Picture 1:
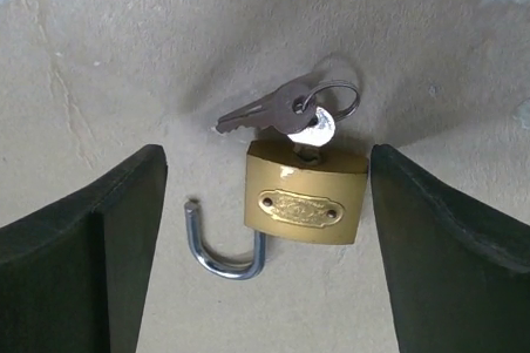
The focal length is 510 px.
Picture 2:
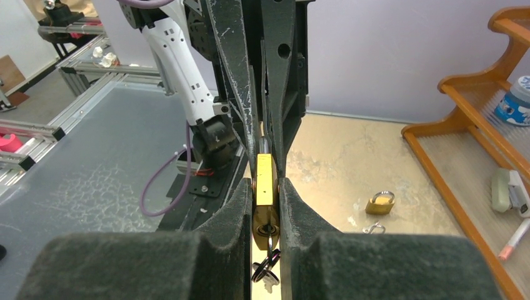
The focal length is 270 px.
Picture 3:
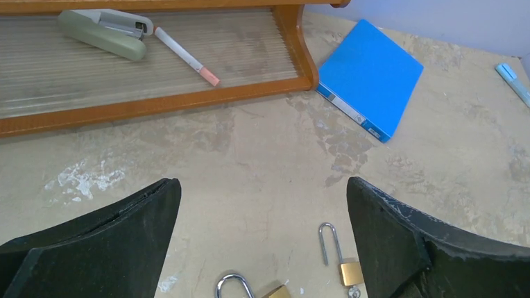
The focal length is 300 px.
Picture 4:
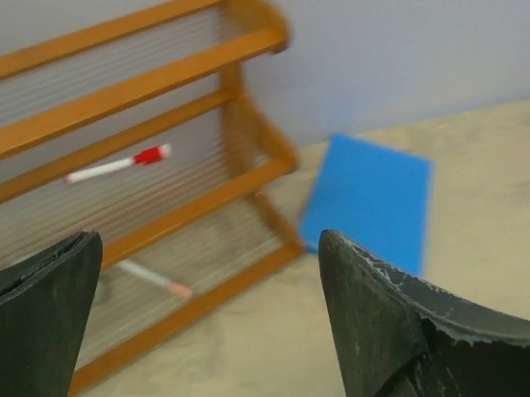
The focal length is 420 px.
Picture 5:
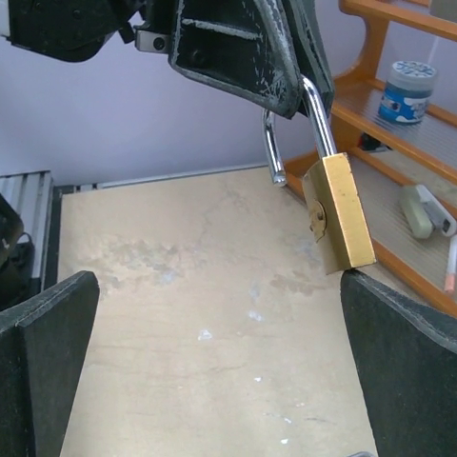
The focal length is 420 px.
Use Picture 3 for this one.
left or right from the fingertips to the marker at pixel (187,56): left
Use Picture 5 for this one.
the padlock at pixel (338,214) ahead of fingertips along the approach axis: 0.009 m
